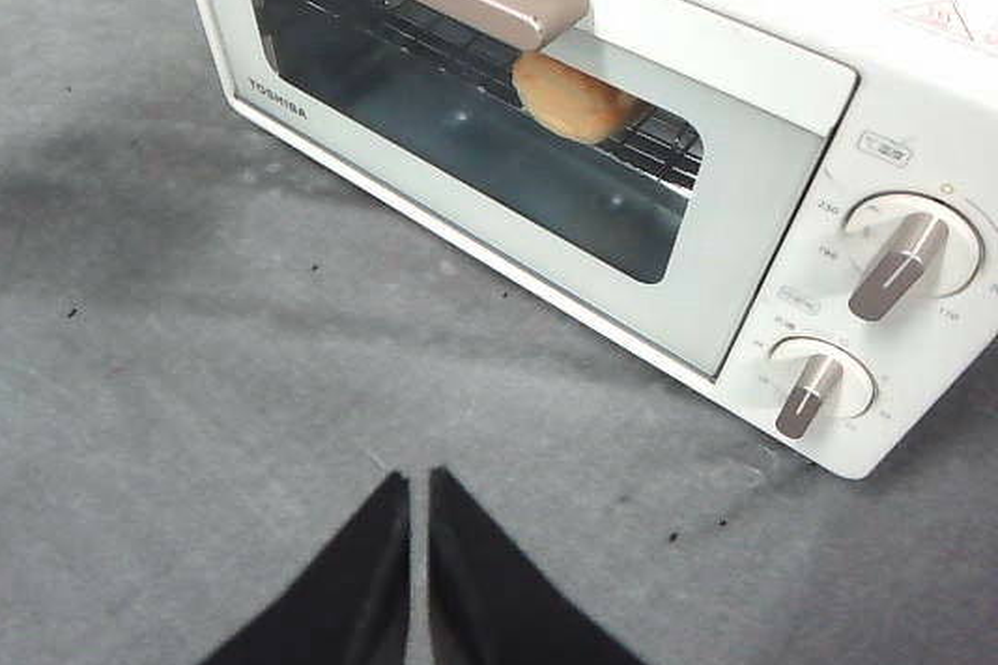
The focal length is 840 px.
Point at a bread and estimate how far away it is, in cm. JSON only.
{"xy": [584, 111], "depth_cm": 32.9}
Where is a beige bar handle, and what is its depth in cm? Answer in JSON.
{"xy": [514, 4], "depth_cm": 24.5}
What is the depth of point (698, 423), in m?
0.376
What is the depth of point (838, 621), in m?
0.325
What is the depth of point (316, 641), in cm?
7.8
